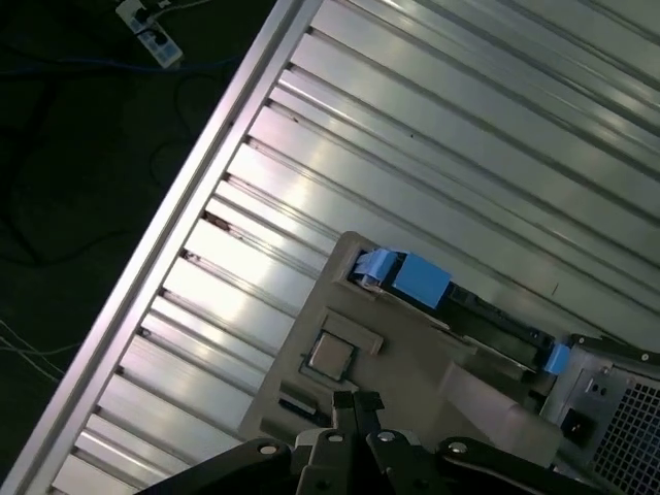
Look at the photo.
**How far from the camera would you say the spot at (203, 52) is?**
It's 122.6 centimeters away.

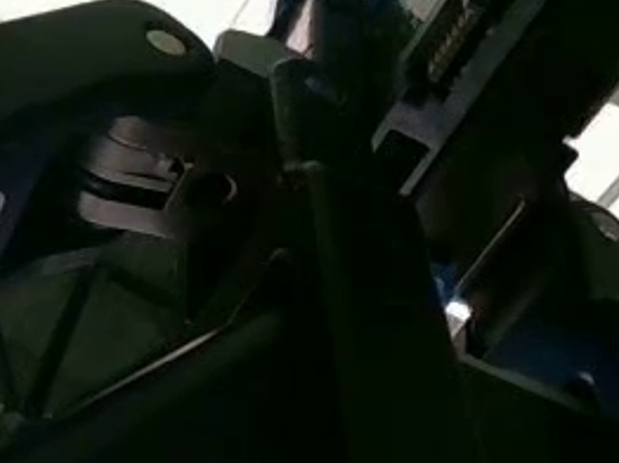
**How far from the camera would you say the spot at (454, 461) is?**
It's 7.3 centimeters away.

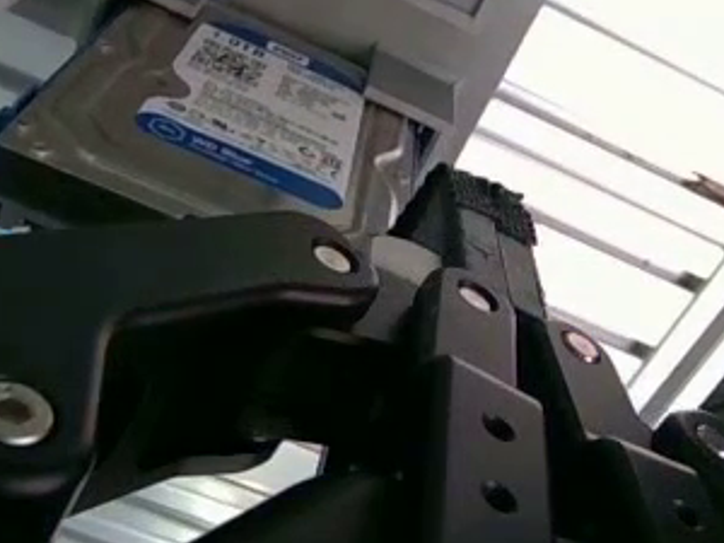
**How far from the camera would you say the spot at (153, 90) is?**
It's 26.8 centimeters away.

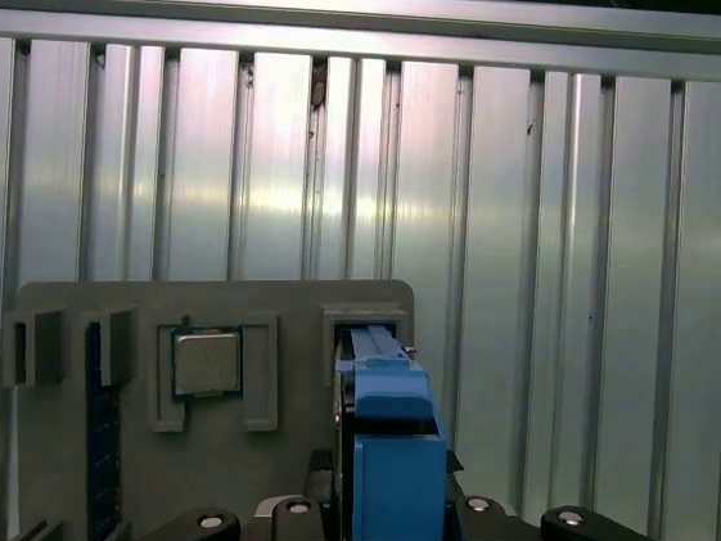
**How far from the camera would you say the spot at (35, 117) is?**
It's 26.9 centimeters away.

